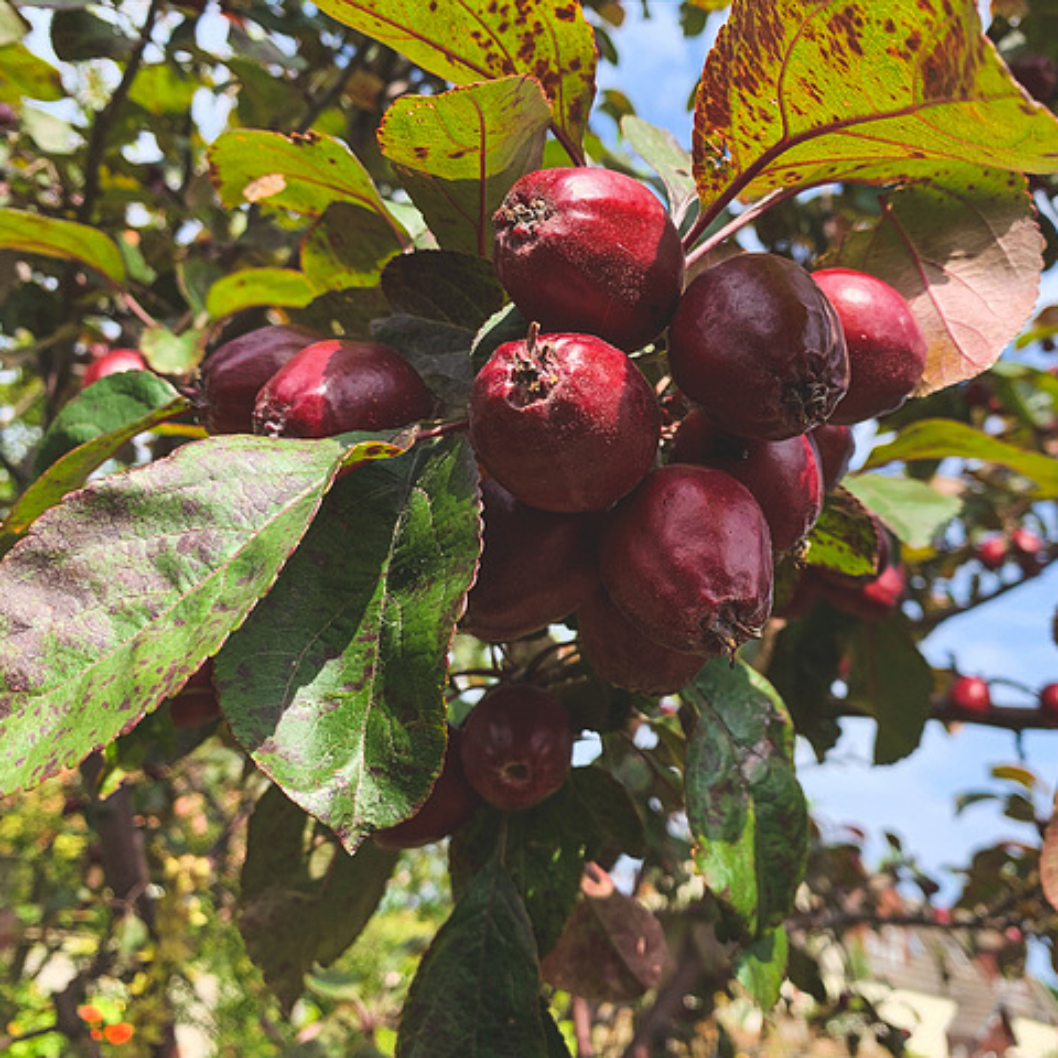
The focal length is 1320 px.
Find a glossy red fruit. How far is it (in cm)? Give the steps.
Position in the image: (589, 254)
Opposite edges: (505, 199), (673, 309)
Apparent size = √((673 − 505)² + (309 − 199)²) = 201 px
Physical size ≈ 3.7 cm
Distance from the camera = focal length × physical size / apparent size = 1320 × 3.7 / 201 = 24.3 cm
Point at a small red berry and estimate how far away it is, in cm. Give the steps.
Position in the image: (565, 422)
Opposite edges: (477, 380), (653, 461)
Apparent size = √((653 − 477)² + (461 − 380)²) = 194 px
Physical size ≈ 3.4 cm
Distance from the camera = focal length × physical size / apparent size = 1320 × 3.4 / 194 = 23.1 cm
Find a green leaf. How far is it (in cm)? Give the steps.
Position in the image: (360, 642)
Opposite edges: (307, 810), (422, 448)
Apparent size = √((422 − 307)² + (810 − 448)²) = 380 px
Physical size ≈ 6.5 cm
Distance from the camera = focal length × physical size / apparent size = 1320 × 6.5 / 380 = 22.6 cm
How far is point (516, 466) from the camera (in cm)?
23.2
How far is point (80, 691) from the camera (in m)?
0.21
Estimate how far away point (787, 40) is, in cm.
22.7
